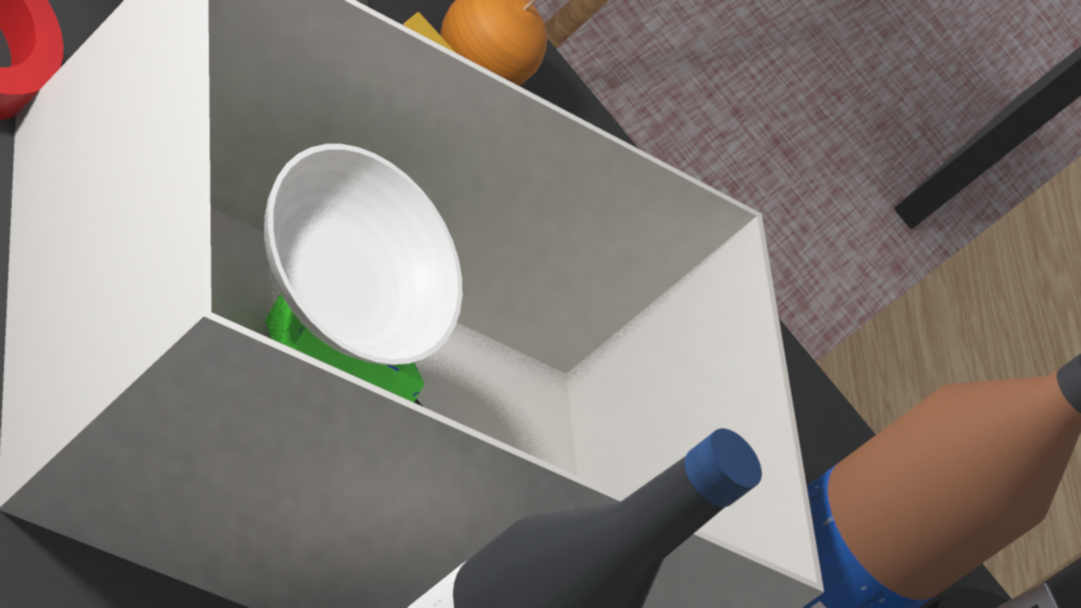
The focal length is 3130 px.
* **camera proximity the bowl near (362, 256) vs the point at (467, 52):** bowl near (362, 256)
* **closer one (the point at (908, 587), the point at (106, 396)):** point at (106, 396)
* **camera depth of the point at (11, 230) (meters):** 1.60
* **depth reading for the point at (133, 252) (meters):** 1.47
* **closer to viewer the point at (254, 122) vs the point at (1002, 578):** point at (254, 122)
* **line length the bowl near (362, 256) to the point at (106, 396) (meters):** 0.24
